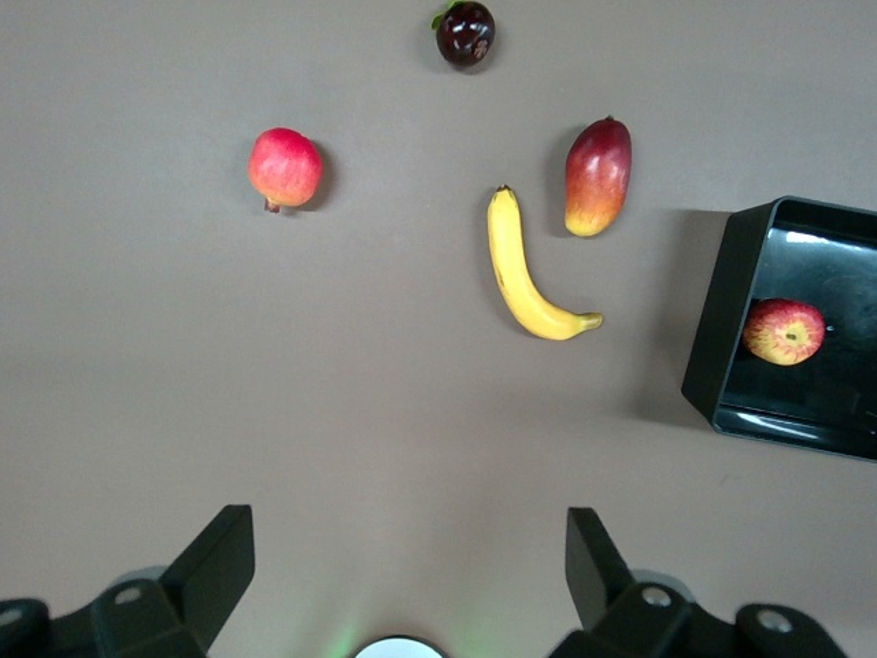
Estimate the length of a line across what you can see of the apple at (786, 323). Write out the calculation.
True span: about 6.9 cm
Endpoints: (776, 364), (792, 300)
Span in the image = sqrt((792 - 776)^2 + (364 - 300)^2) = 66 px
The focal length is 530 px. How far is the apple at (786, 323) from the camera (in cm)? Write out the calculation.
Distance = focal length * true span / span in the image = 530 * 6.9 / 66 = 55.4 cm
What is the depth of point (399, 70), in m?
0.582
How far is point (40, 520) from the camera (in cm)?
69.3
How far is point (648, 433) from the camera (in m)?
0.649
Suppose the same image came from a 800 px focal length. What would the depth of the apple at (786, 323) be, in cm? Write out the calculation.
Distance = focal length * true span / span in the image = 800 * 6.9 / 66 = 83.6 cm
